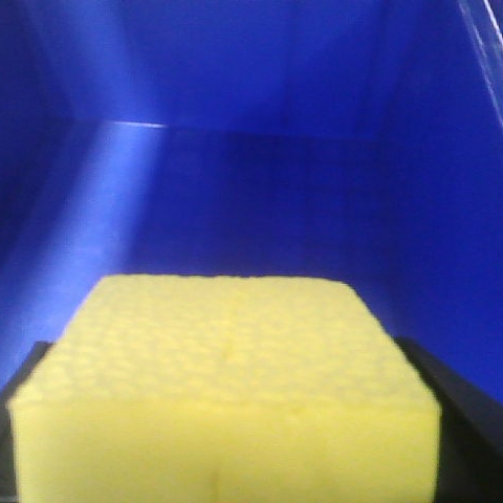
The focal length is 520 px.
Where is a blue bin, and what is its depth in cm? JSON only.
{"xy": [232, 189], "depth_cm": 44.7}
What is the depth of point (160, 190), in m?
0.445
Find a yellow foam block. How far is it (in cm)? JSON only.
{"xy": [221, 388], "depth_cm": 7.3}
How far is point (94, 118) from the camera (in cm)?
49.4
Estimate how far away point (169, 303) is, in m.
0.101
